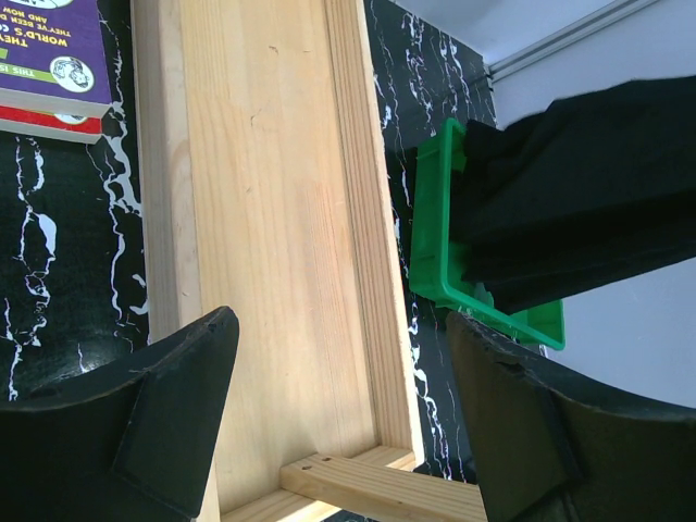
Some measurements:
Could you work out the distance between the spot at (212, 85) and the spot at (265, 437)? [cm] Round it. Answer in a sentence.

Measured in 3D, the distance from the spot at (212, 85) to the spot at (265, 437) is 31cm.

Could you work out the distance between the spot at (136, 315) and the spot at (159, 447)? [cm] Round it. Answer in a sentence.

Measured in 3D, the distance from the spot at (136, 315) to the spot at (159, 447) is 24cm.

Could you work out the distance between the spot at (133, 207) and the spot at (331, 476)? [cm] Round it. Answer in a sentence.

Measured in 3D, the distance from the spot at (133, 207) to the spot at (331, 476) is 25cm.

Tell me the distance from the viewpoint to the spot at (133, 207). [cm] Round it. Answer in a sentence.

The z-distance from the camera to the spot at (133, 207) is 31cm.

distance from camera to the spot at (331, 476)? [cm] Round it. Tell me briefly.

The camera is separated from the spot at (331, 476) by 32cm.

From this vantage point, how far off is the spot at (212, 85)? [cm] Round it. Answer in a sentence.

In camera coordinates, the spot at (212, 85) has a depth of 38cm.

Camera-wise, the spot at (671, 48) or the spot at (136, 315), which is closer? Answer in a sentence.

The spot at (671, 48) and the spot at (136, 315) differ in depth, and the closer of them is the spot at (136, 315).

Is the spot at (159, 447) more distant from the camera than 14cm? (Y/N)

N

